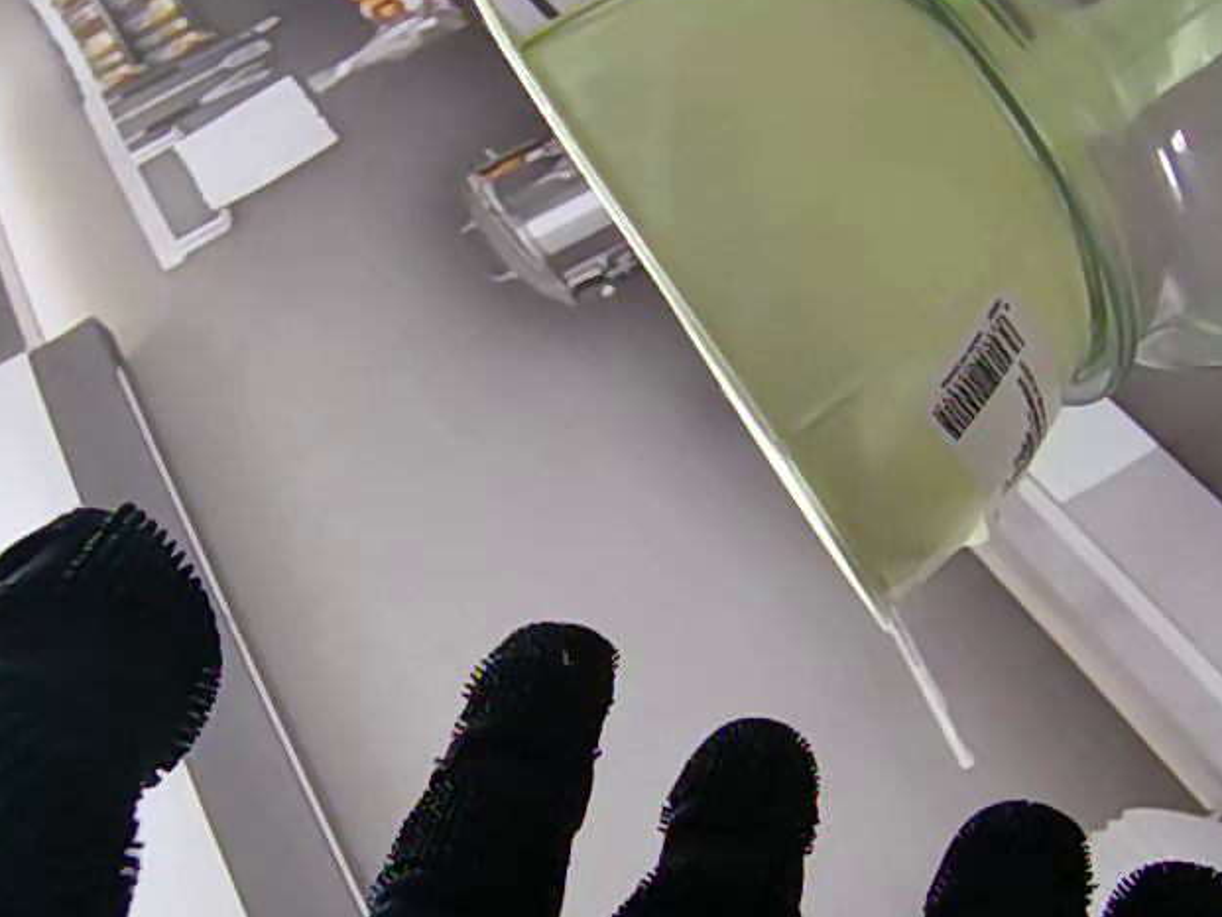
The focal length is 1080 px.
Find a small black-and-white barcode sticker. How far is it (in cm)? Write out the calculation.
Position in the image: (992, 406)
Edge pixels: (961, 457), (1038, 336)
Span in the image = sqrt((1038 - 961)**2 + (457 - 336)**2) = 143 px
Physical span ~ 2.0 cm
Depth = focal length * physical span / span in the image = 1080 * 2.0 / 143 = 15.1 cm
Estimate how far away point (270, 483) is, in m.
0.58
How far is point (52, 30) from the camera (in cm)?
77.3
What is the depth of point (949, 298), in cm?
13.9
